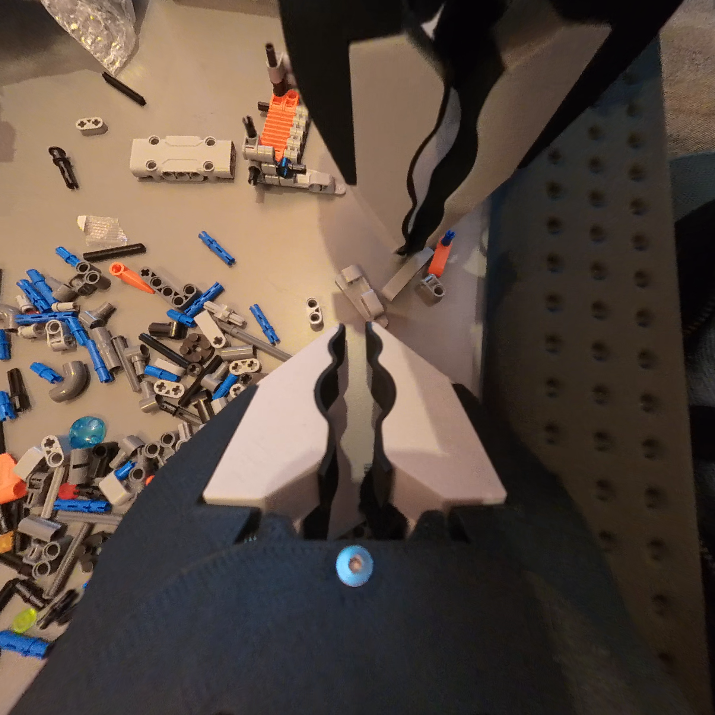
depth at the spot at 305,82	0.073m.
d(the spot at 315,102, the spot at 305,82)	0.005m.
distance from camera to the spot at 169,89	0.191m.
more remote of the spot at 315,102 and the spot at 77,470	The spot at 77,470.
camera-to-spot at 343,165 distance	0.097m.
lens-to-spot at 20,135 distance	0.181m.
